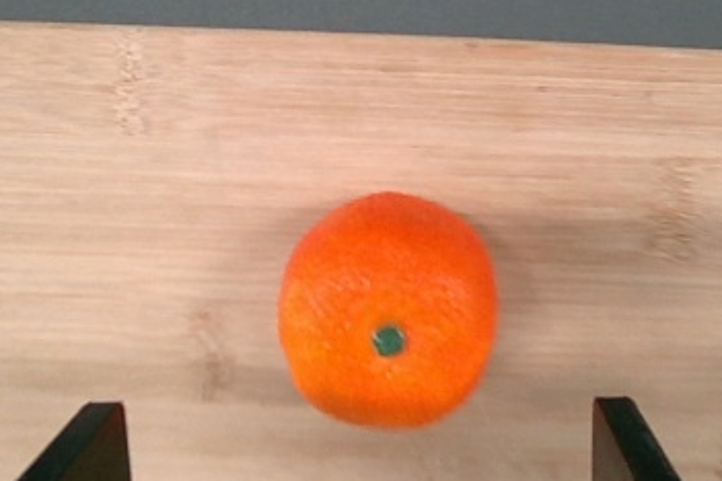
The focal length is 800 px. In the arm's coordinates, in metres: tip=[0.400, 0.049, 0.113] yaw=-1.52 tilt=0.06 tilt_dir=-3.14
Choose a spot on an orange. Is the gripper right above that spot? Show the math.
Orange: at (391, 290)
Where the gripper would land: (376, 350)
Gap right in the picture ≈ 0.005 m
Gap up in the picture ≈ 0.016 m
Picture right, in the arm's axes = (cos(yaw), sin(yaw)) = (cos(-1.52), sin(-1.52)) = (0.051, -0.999)
Picture up, in the arm's axes = (-sin(yaw), cos(yaw)) = (0.999, 0.051)
Move = gap right × picture right + gap up × picture up = 0.005 × (0.051, -0.999) + 0.016 × (0.999, 0.051) = (0.016, -0.004) m
Target = tip + move = (0.400, 0.049) + (0.016, -0.004) = (0.416, 0.045) m
Distance to move = √(0.016² + (-0.004)²) = 0.016 m
Lined up (within 0.02 m)? 0.016 < 0.02, so yes
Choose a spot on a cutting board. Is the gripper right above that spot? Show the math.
Cutting board: at (93, 194)
Where the gripper would land: (376, 350)
Gap right in the picture ≈ -0.097 m
Gap up in the picture ≈ 0.034 m
Picture right, in the arm's axes = (cos(yaw), sin(yaw)) = (cos(-1.52), sin(-1.52)) = (0.051, -0.999)
Picture up, in the arm's axes = (-sin(yaw), cos(yaw)) = (0.999, 0.051)
Move = gap right × picture right + gap up × picture up = -0.097 × (0.051, -0.999) + 0.034 × (0.999, 0.051) = (0.029, 0.099) m
Target = tip + move = (0.400, 0.049) + (0.029, 0.099) = (0.429, 0.148) m
Distance to move = √(0.029² + 0.099²) = 0.103 m
Lined up (within 0.02 m)? 0.103 ≥ 0.02, so no
